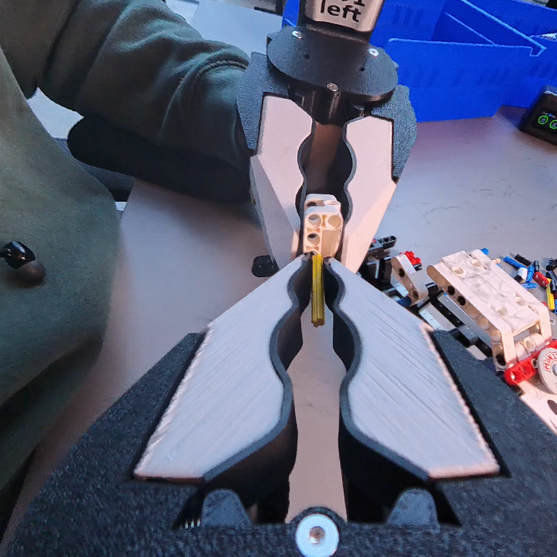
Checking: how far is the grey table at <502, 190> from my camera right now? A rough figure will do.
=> about 43 cm
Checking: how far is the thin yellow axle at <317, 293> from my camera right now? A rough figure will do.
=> about 14 cm
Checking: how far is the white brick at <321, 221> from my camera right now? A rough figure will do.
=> about 15 cm
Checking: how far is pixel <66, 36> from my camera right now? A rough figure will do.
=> about 30 cm
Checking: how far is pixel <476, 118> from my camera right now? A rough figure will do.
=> about 55 cm
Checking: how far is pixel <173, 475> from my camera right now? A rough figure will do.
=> about 6 cm
